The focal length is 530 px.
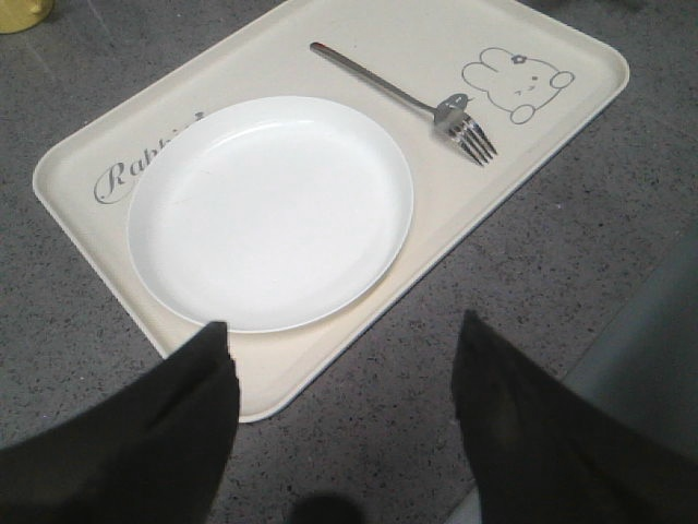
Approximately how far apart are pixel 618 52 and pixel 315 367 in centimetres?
33.1

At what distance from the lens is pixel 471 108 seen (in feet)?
1.292

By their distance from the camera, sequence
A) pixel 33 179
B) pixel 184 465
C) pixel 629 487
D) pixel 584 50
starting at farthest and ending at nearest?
pixel 584 50, pixel 33 179, pixel 184 465, pixel 629 487

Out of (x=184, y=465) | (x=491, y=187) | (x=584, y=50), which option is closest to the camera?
(x=184, y=465)

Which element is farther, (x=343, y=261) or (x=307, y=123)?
(x=307, y=123)

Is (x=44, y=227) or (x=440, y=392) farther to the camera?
(x=44, y=227)

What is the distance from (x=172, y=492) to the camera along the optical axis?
0.083 m

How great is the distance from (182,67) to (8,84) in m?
0.159

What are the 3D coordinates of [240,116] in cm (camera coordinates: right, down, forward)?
(-8.0, -8.9, 39.2)

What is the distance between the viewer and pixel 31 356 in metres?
0.321

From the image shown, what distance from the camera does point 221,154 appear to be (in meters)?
0.387

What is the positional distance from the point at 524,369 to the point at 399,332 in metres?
0.218

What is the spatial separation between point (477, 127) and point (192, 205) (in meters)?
0.202

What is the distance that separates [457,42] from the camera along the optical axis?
434 mm

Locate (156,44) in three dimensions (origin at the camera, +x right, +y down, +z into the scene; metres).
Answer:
(-0.169, -0.169, 0.471)

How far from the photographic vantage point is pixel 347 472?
27.1 cm

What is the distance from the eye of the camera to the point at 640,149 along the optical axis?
36.3 centimetres

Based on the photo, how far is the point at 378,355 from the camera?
0.302 meters

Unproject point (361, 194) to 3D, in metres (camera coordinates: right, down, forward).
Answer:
(0.008, -0.029, 0.357)

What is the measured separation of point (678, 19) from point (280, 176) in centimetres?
34.0

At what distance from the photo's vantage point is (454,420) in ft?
0.912

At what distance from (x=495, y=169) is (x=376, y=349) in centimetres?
14.9

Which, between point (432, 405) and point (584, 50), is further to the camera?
point (584, 50)
